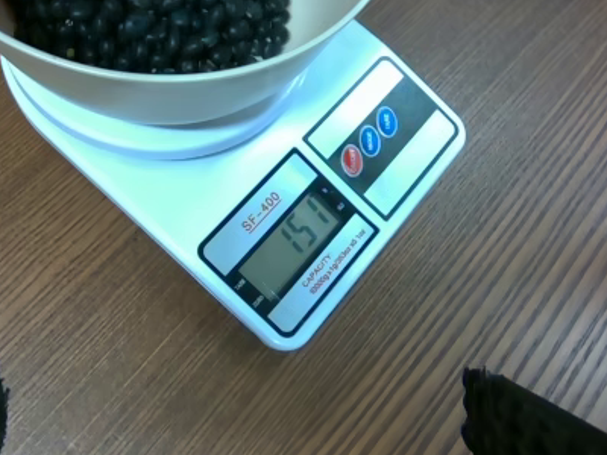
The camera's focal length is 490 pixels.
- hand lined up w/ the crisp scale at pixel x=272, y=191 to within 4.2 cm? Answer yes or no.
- Yes
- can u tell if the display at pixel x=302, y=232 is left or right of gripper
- Right
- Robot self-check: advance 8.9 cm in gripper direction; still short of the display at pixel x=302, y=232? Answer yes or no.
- Yes
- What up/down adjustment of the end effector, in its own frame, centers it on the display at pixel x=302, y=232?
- Down by 3.0 cm
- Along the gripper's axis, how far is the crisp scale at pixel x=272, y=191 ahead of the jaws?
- Around 13.5 cm
